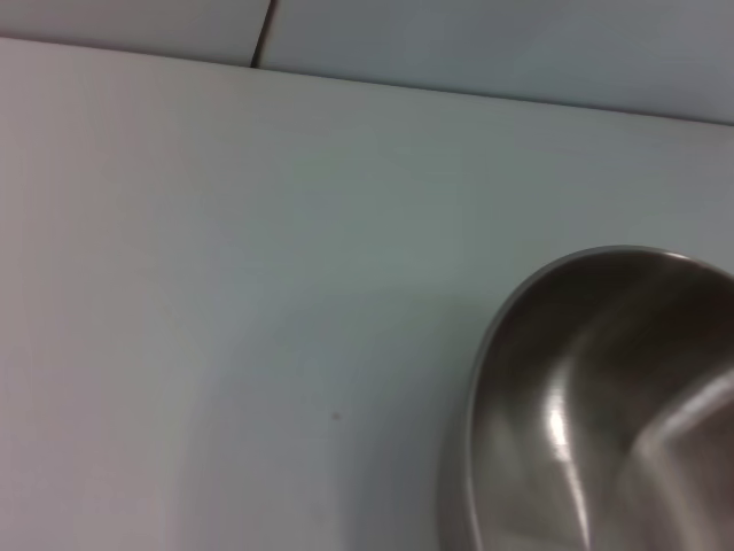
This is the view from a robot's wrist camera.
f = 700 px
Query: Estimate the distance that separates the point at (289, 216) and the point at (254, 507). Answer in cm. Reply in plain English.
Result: The real-world distance between the point at (289, 216) and the point at (254, 507) is approximately 14 centimetres.
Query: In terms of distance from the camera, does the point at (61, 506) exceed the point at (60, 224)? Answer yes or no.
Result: No.
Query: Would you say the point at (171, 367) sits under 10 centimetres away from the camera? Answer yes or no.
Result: No.
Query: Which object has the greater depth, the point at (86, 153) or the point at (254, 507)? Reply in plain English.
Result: Comparing the point at (254, 507) and the point at (86, 153), the more distant object is the point at (86, 153).
